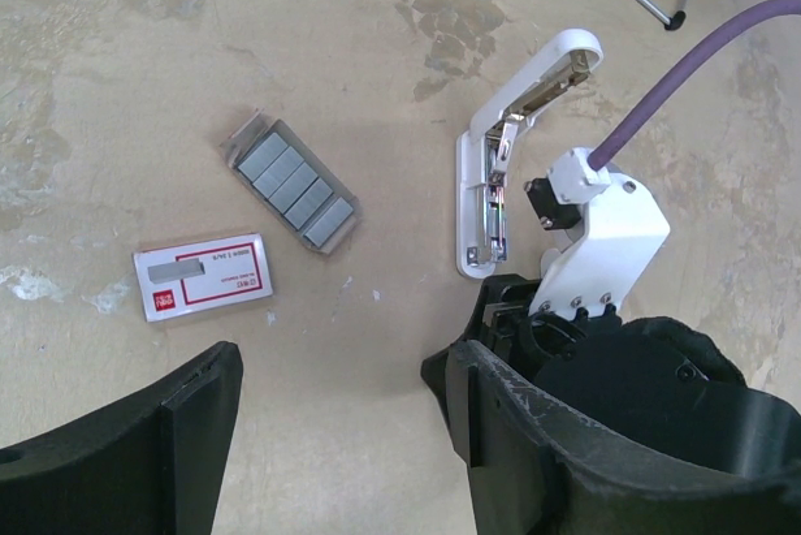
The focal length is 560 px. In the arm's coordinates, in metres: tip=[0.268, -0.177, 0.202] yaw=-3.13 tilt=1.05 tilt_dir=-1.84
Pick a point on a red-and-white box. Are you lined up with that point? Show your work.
Red-and-white box: pixel (200, 276)
Going straight down, the gripper lands at: (217, 350)
Error right in the picture ≈ -0.014 m
Error up in the picture ≈ 0.039 m
Picture right, in the arm's axes = (cos(yaw), sin(yaw)) = (cos(-3.13), sin(-3.13)) = (-1.000, -0.012)
Picture up, in the arm's axes = (-sin(yaw), cos(yaw)) = (0.012, -1.000)
Move = error right × picture right + error up × picture up = -0.014 × (-1.000, -0.012) + 0.039 × (0.012, -1.000) = (0.014, -0.039) m
Goal = tip + move = (0.268, -0.177) + (0.014, -0.039) = (0.282, -0.216) m
Length of the move = √(0.014² + (-0.039)²) = 0.041 m
Lined up (within 0.02 m)? 0.041 ≥ 0.02, so no
